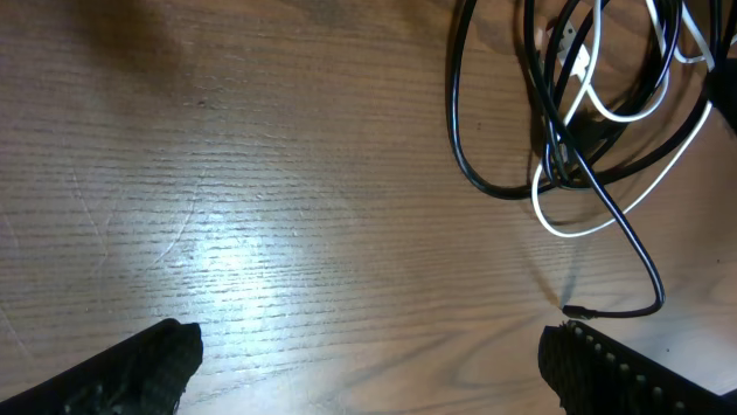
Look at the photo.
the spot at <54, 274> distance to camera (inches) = 6
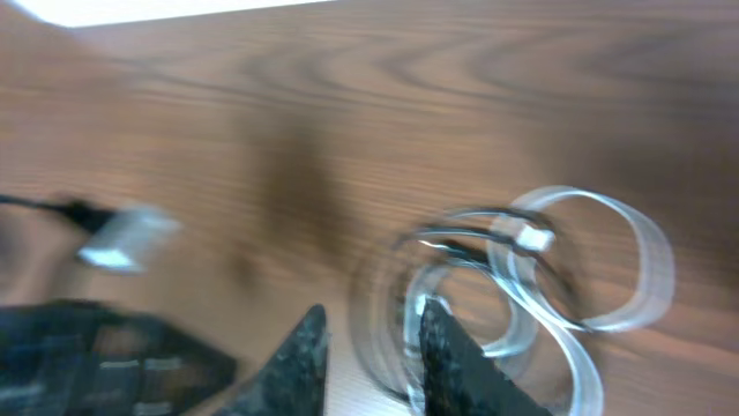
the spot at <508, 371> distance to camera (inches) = 11
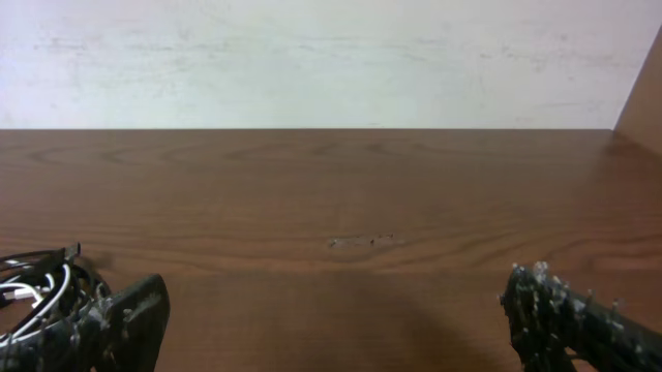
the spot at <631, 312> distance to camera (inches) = 11
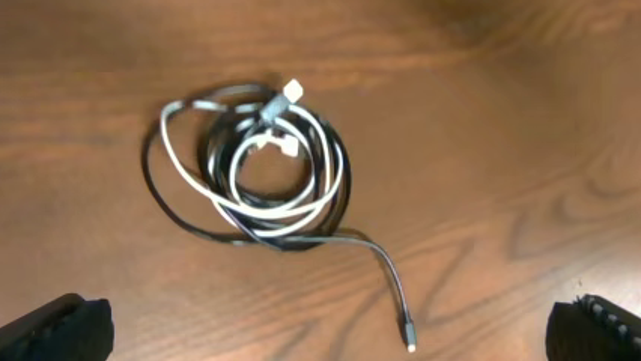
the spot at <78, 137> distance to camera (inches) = 14
